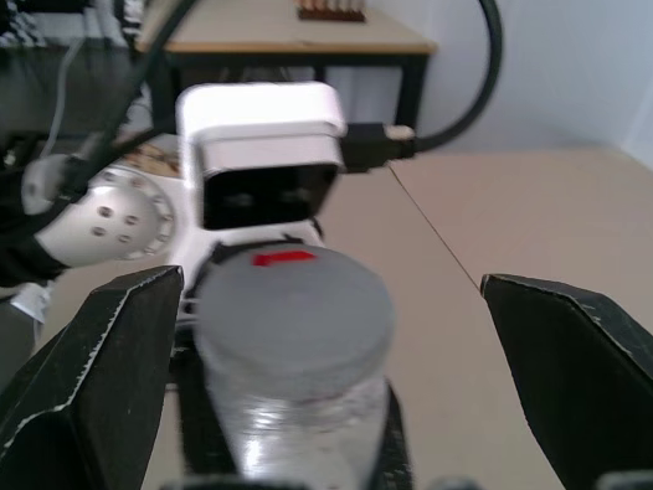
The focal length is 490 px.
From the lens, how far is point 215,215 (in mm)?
142

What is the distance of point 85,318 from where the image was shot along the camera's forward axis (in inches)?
2.68

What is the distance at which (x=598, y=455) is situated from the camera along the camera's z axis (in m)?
0.07

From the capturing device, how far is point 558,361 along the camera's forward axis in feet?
0.26

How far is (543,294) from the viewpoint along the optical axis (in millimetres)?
83

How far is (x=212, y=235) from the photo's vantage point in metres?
0.16

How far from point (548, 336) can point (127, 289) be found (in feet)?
0.22

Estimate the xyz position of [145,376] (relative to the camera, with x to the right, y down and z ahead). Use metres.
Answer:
(-0.029, 0.021, 0.078)

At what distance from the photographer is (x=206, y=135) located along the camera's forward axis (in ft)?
0.41

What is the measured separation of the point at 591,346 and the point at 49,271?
0.27 m

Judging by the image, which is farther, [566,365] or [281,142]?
[281,142]

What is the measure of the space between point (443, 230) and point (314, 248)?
1.373ft

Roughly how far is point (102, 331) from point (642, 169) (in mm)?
841

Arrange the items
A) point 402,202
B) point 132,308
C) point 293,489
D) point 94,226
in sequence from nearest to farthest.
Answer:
1. point 293,489
2. point 132,308
3. point 94,226
4. point 402,202

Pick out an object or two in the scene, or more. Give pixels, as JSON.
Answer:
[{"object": "lid", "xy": [296, 307]}]

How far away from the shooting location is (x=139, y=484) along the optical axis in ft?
0.24

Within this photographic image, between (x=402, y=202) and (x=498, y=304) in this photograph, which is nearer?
(x=498, y=304)

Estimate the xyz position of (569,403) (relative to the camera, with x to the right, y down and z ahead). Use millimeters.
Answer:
(37, 24, 78)
